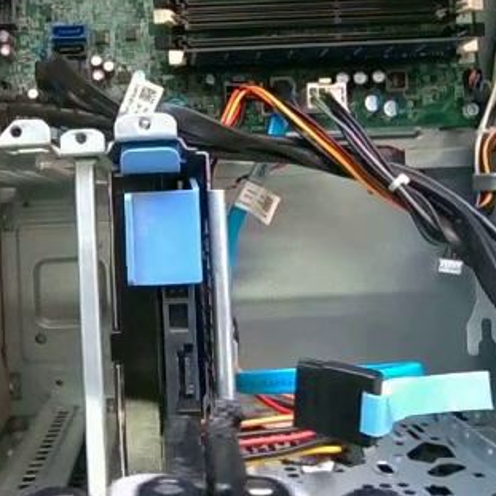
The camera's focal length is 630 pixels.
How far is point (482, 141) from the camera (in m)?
0.305
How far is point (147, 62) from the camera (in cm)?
31.8
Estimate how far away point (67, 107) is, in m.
0.273
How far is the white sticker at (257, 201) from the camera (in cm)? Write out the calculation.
Actual span ≈ 1.8 cm
Edges: (240, 191), (274, 211)
Span in the image = sqrt((274 - 240)^2 + (211 - 191)^2) = 39 px
Depth = focal length * actual span / span in the image = 630 * 1.8 / 39 = 29.1 cm
